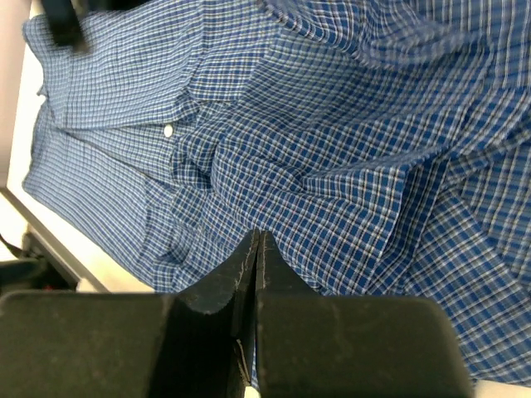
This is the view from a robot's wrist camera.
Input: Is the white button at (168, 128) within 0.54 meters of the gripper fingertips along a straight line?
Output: Yes
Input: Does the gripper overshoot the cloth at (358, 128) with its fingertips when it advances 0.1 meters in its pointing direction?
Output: Yes
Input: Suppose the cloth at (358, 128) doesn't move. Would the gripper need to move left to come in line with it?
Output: No
